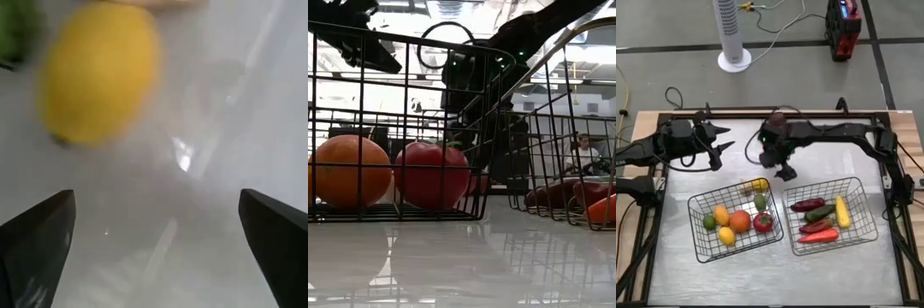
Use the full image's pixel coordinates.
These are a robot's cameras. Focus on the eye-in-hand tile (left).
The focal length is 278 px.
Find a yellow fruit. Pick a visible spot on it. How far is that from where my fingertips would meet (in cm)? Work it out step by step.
Where the fingertips would meet: pixel (158, 202), depth ≈ 10.9 cm
Yellow fruit: pixel (98, 72), depth ≈ 11.4 cm
Ahead = object depth - fingertip depth = 11.4 - 10.9 = 0.5 cm
Right of the fingertips ≈ -2.4 cm
Down from the fingertips ≈ -5.3 cm
Total distance = sqrt(ahead^2 + right^2 + down^2) = sqrt(0.5^2 + (-2.4)^2 + (-5.3)^2) = 5.8 cm
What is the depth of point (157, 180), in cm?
15.9
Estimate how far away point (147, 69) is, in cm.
12.6
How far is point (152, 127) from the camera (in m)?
0.160
